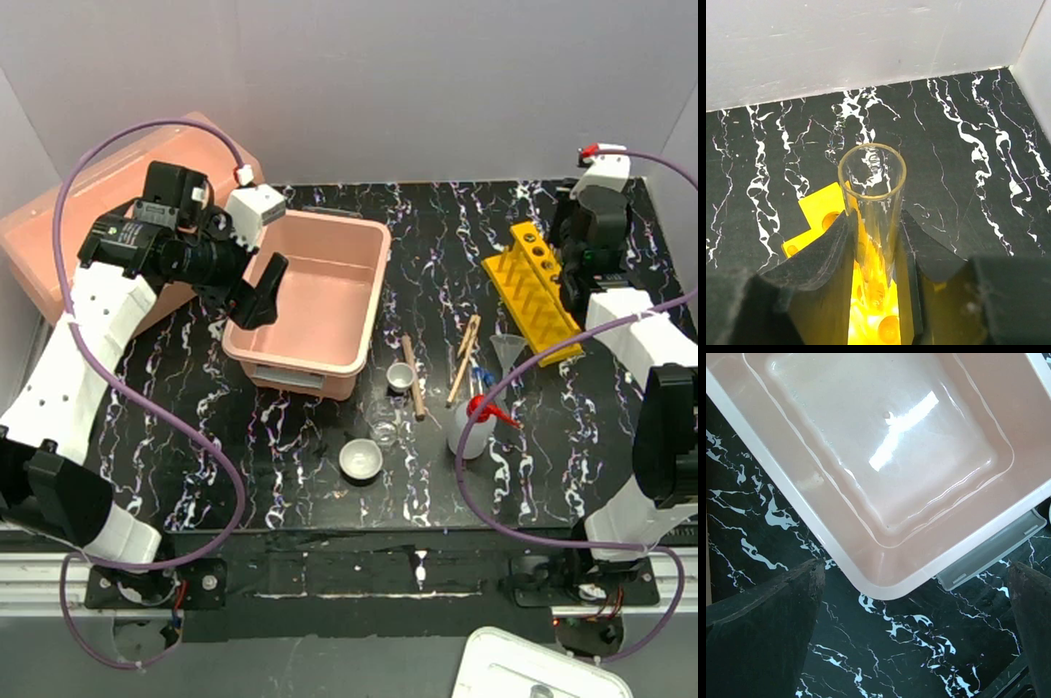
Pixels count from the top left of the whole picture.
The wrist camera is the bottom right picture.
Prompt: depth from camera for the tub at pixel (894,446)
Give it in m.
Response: 0.36 meters.

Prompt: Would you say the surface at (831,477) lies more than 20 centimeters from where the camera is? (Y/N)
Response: Y.

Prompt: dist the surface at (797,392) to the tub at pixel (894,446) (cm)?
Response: 12 centimeters.

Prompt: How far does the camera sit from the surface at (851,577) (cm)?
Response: 24 centimeters.

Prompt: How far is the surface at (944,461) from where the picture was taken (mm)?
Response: 364 millimeters.

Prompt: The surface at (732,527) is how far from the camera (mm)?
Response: 394 millimeters.

